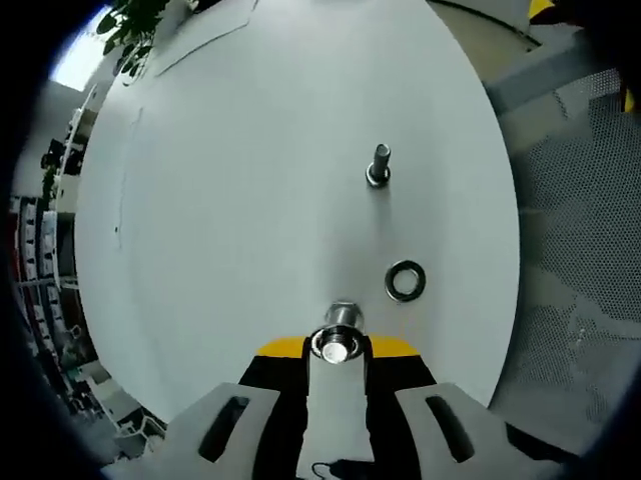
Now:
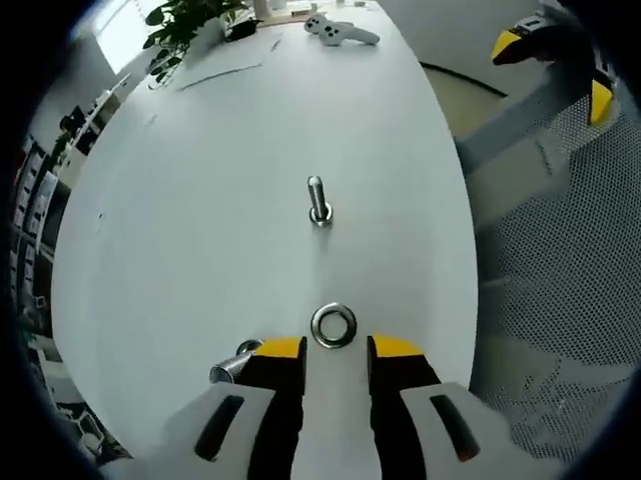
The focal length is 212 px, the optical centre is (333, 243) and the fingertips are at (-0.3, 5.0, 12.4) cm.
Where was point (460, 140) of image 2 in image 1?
[488, 84]
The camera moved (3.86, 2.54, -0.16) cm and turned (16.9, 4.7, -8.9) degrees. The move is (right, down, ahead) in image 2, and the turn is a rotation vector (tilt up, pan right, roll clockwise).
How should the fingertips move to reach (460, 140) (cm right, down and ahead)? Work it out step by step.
Same point in image 1: (488, 84)
Lens distortion: too large to triangulate
Depth by eye ≈ 21.1 cm
Right of the camera ≈ 16.1 cm
Down from the camera ≈ -13.1 cm
Offset = (right, down, depth) - fingertips = (16.1, -13.1, 21.1) - (-0.3, 5.0, 12.4) = (16.4, -18.1, 8.7) cm
Between the fingers? no
